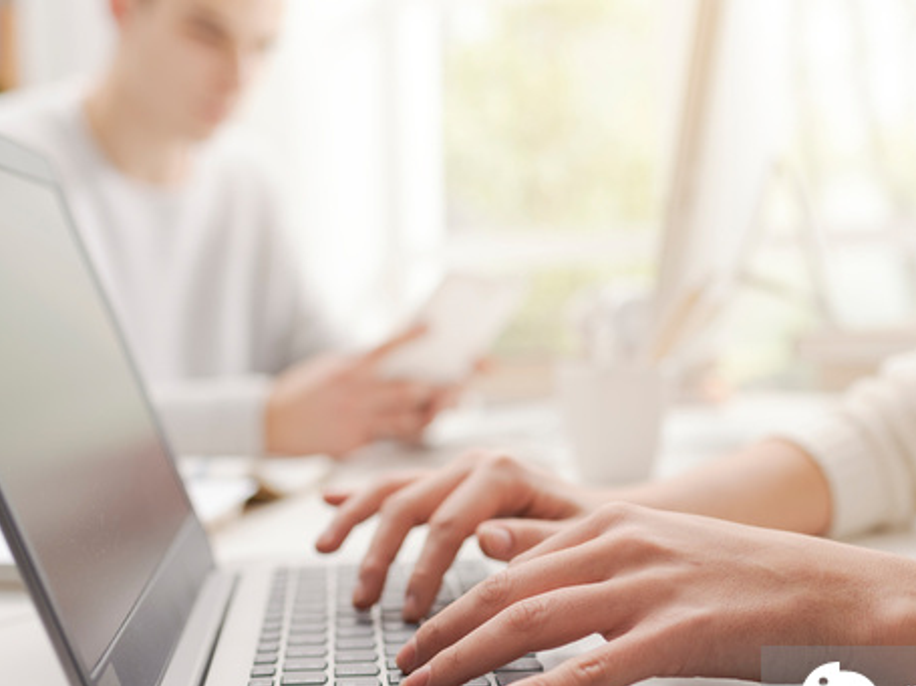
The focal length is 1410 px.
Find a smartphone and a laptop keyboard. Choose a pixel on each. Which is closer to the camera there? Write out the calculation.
Smartphone: pixel (455, 330), depth: about 107.5 cm
Laptop keyboard: pixel (355, 662), depth: about 49.8 cm
Comparison: 49.8 < 107.5
Closer: laptop keyboard
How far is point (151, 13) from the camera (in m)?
1.352
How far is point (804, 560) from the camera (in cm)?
48.1
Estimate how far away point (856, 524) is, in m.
0.719
